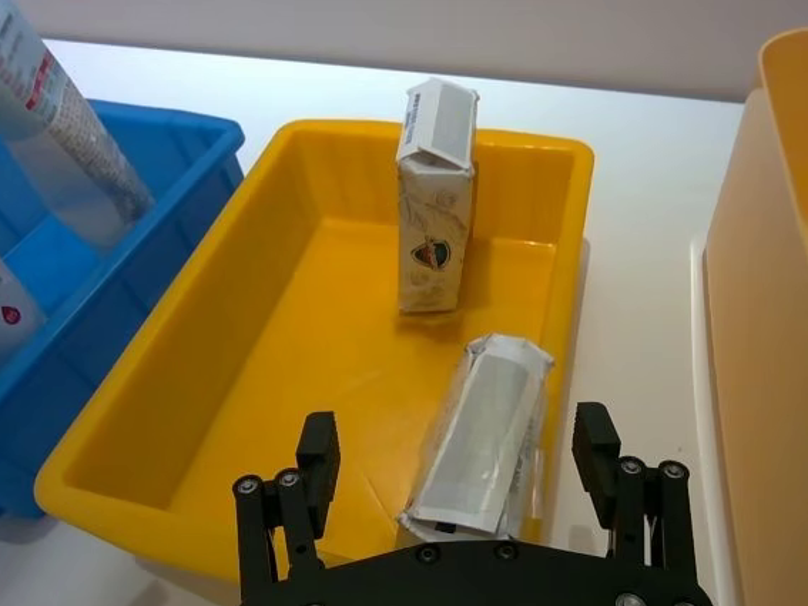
[request] How wide should I open the fingers to get around the upright carton, in cm?
[reply] 3.3 cm
[request] real length of the upright carton, in cm?
[reply] 11.8 cm
[request] Find the distance between the small yellow crate at (191, 374) and the upright carton at (435, 214). (Unit: cm)
[reply] 13.6 cm
[request] What depth would a depth sensor at the camera report for the white tube, in cm?
[reply] 26.7 cm
[request] Please report the distance between the lens and the small yellow crate. (Unit: cm)
[reply] 26.3 cm
